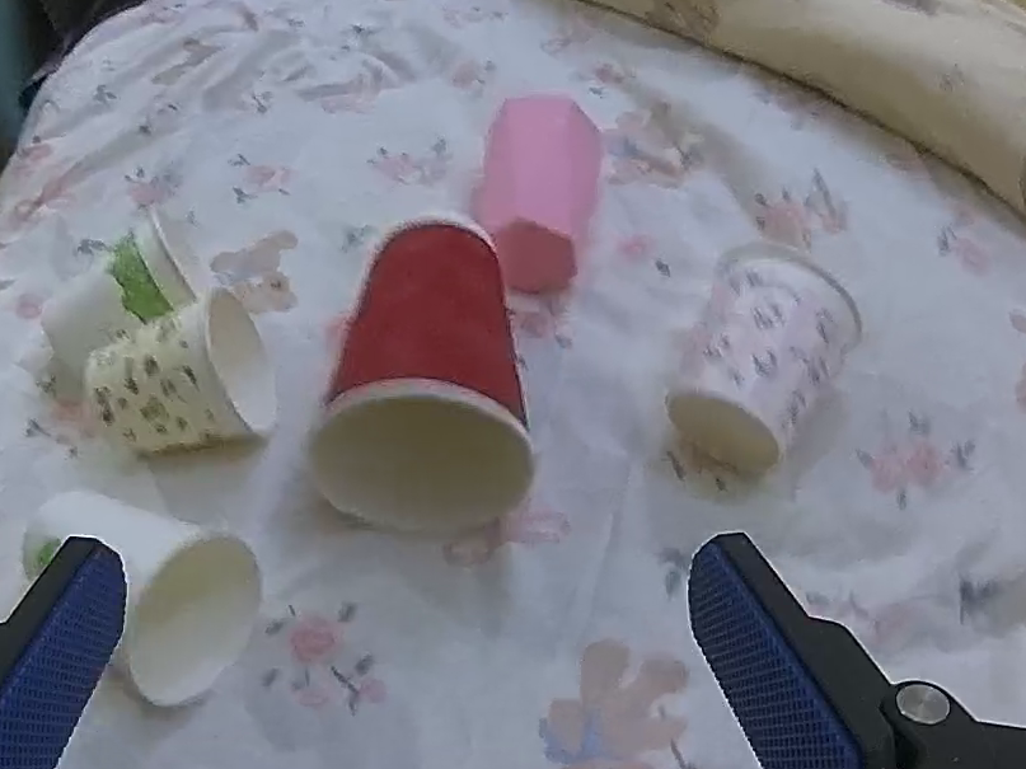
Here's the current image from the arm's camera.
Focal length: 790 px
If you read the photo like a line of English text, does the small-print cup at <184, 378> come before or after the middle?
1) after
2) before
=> 2
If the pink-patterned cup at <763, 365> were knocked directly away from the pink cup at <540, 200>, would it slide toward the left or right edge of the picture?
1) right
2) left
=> 1
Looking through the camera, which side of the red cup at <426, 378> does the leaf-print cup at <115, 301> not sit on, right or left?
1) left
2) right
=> 2
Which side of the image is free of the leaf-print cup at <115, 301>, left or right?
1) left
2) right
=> 2
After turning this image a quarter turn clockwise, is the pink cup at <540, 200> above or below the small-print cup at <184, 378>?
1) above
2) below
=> 2
